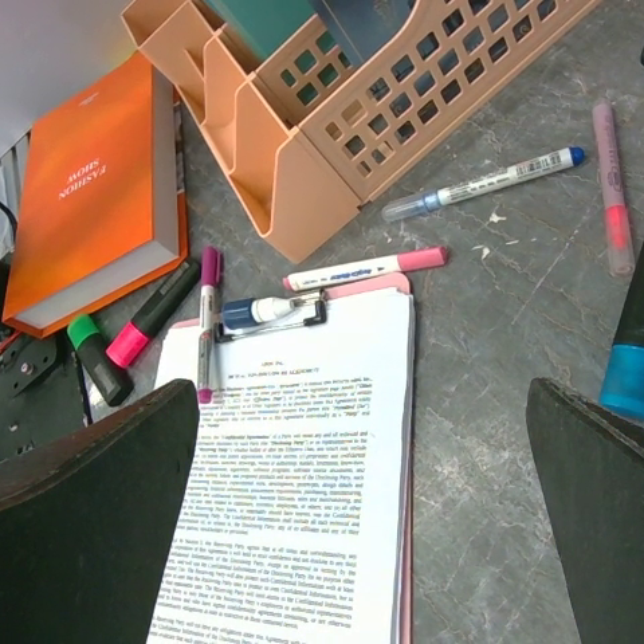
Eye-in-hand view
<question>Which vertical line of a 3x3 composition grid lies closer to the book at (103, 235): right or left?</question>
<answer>left</answer>
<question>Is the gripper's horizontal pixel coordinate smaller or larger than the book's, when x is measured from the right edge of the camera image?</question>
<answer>smaller</answer>
